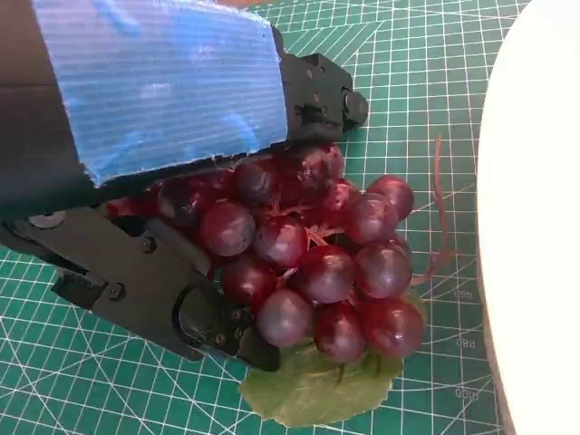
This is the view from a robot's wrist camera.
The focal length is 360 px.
Q: Is the spot at [111, 401] further away from the camera than the spot at [526, 112]? (Y/N)
A: Y
Q: Is the spot at [431, 189] further away from the camera than the spot at [292, 326]? (Y/N)
A: Y
Q: Is the spot at [396, 37] further away from the camera than the spot at [65, 415]? (Y/N)
A: Y
Q: What is the depth value of the spot at [483, 285]?
A: about 7.9 centimeters
Q: Judging from the image, how far is the spot at [396, 37] from the spot at [111, 401]?
A: about 24.4 centimeters
Q: How far apart are the spot at [526, 112] and the spot at [483, 285] in real space, point to point?
A: about 5.6 centimeters
